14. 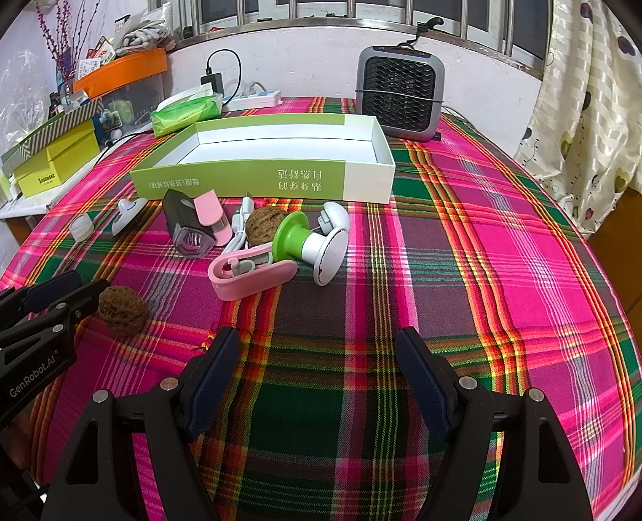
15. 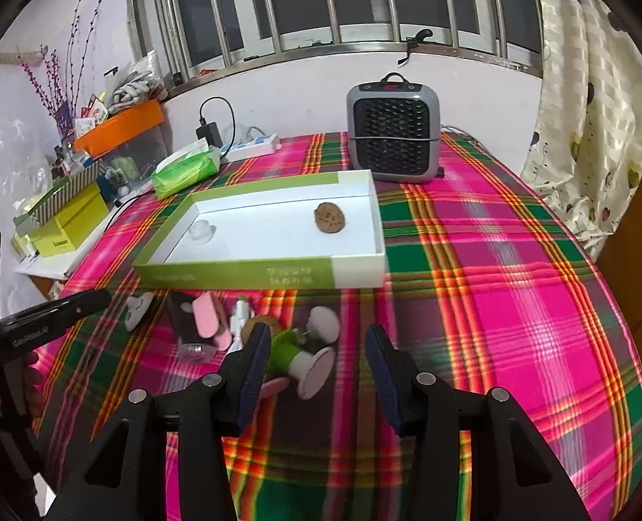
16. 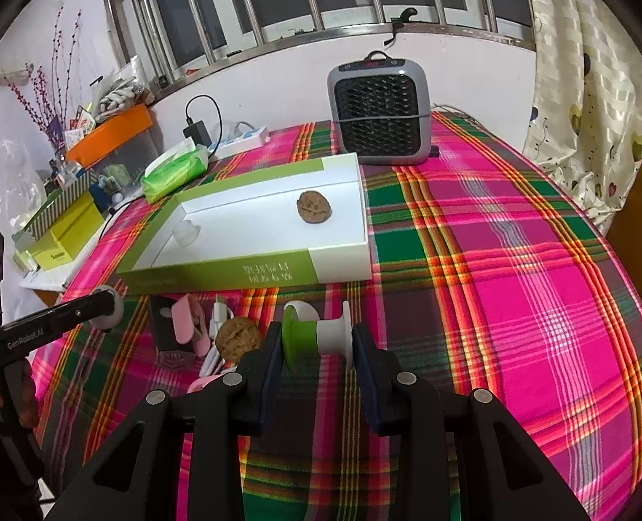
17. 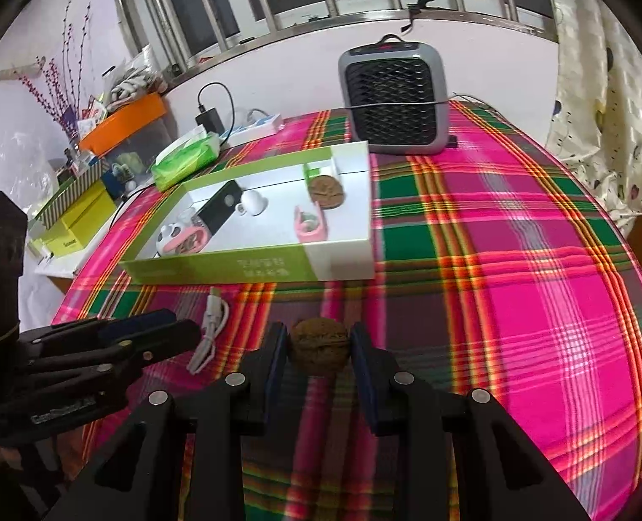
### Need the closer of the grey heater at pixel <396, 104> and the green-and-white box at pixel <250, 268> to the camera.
green-and-white box

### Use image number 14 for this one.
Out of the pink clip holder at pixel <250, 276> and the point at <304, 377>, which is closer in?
point at <304, 377>

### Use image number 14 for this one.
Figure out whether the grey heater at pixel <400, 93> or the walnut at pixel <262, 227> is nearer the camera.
walnut

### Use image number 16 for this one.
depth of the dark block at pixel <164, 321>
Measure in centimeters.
16.1

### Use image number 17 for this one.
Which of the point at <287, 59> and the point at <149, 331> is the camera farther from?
point at <287, 59>

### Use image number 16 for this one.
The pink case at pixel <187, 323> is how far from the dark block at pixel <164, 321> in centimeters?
2.3

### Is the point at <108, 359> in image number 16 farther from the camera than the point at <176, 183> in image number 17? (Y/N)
N

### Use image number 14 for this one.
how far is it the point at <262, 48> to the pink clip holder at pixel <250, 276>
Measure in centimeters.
64.9

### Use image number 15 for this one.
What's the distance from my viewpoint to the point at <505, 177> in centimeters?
32.2

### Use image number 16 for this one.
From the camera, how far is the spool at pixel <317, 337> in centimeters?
10.9

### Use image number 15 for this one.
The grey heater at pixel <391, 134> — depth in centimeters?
27.8

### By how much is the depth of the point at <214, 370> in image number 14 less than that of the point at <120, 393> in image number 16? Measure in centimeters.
6.5

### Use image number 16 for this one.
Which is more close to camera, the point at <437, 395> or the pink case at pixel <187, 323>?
point at <437, 395>

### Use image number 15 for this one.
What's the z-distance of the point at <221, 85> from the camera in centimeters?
51.9

